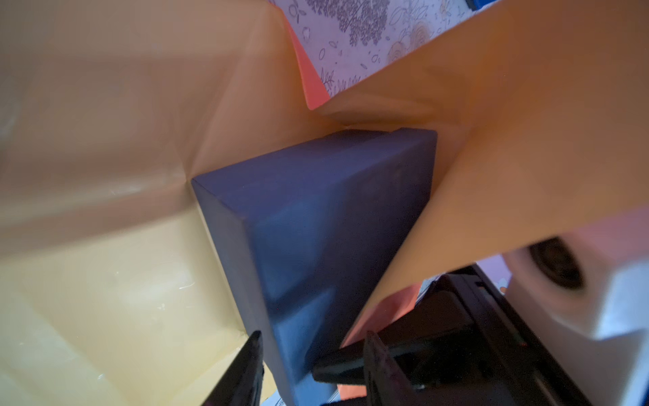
Is the surface at (132, 246) farther from the camera than the surface at (267, 282), or is it the other way around?
the surface at (132, 246)

So how far away from us is the surface at (287, 342) in this picture (centimeters)? No need to be exact. Don't use digits.
ten centimetres

Has the surface at (402, 376) got more than 3 centimetres of space between it and the camera?
yes

